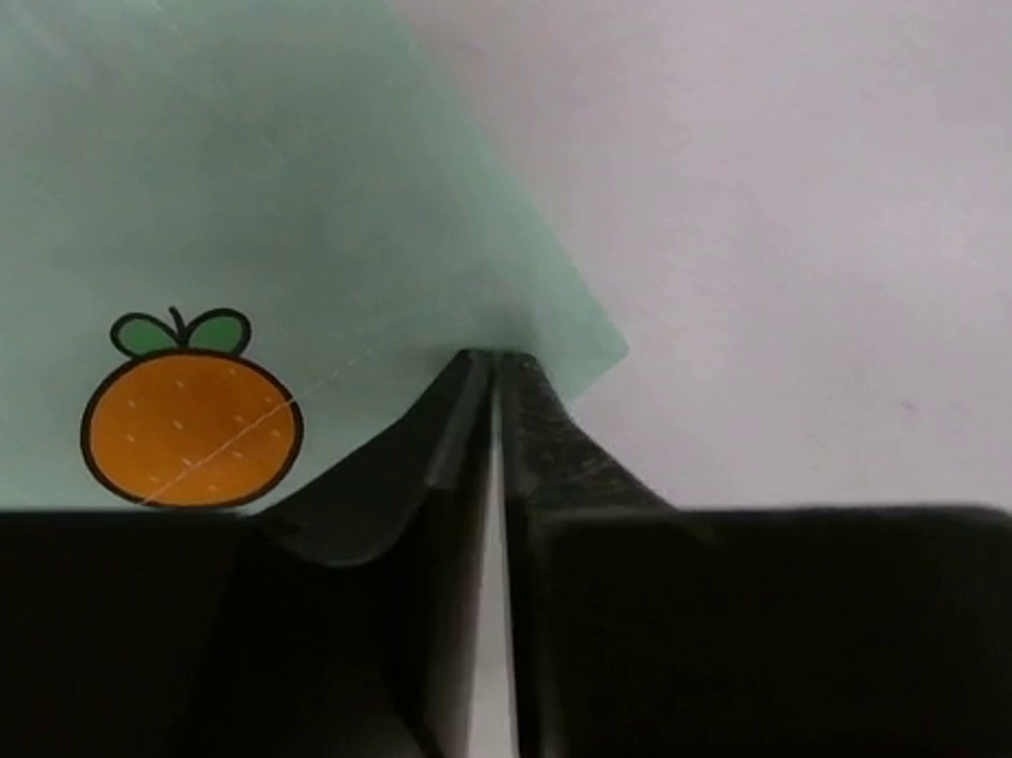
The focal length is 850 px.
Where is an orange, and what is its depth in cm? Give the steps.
Pixel: (187, 426)
Opposite edges: (87, 408), (296, 408)
Span in pixels = 296 − 87 = 209 px
Actual span ≈ 3.5 cm
Depth = focal length × actual span / span in pixels = 850 × 3.5 / 209 = 14.2 cm
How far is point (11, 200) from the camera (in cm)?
12.8
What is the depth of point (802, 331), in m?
0.15
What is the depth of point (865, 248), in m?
0.14
